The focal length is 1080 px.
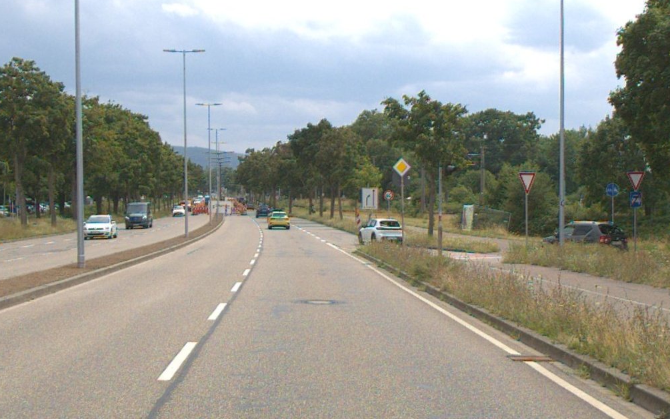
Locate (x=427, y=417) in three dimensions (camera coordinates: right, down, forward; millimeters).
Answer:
(716, 1532, 8332)

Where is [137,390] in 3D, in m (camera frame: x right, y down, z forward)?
(-1.74, 1.52, 9.44)

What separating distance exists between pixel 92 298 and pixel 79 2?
1093cm

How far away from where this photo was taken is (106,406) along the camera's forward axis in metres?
8.65

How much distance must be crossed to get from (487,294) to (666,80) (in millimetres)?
23421

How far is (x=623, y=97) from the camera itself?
43.7 m

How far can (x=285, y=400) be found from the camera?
29.5 feet

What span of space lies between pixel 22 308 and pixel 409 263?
12.1 m

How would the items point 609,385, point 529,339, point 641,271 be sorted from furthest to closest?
point 641,271, point 529,339, point 609,385

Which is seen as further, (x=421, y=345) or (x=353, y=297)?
(x=353, y=297)

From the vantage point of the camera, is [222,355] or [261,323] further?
[261,323]

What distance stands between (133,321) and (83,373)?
198 inches

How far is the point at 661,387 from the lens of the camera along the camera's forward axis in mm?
9091

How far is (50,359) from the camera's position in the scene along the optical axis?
37.2ft

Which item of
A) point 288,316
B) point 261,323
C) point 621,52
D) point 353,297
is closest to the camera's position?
point 261,323

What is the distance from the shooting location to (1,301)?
55.5 feet

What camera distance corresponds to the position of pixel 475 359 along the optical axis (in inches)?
463

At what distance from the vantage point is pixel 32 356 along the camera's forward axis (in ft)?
37.8

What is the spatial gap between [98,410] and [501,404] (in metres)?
3.29

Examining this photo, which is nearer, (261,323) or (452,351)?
(452,351)

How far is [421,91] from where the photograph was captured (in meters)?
60.4

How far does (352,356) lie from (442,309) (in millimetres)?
6839

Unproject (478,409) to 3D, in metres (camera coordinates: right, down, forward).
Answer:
(1.16, 1.54, 8.73)
